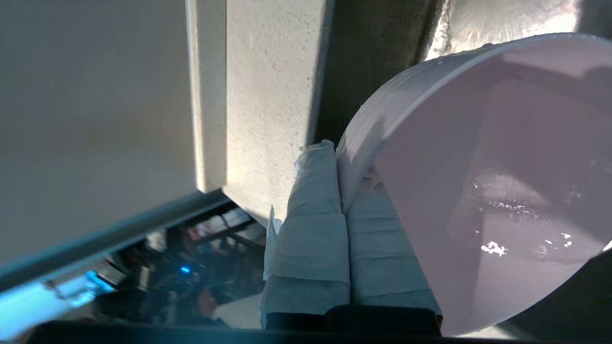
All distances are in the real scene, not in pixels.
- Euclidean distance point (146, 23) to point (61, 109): 0.13 meters
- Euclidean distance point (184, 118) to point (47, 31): 0.17 meters
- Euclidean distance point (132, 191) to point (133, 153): 0.06 meters
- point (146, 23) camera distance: 0.35 meters
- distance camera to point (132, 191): 0.44 meters
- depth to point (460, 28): 0.40 meters
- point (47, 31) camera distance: 0.29 meters
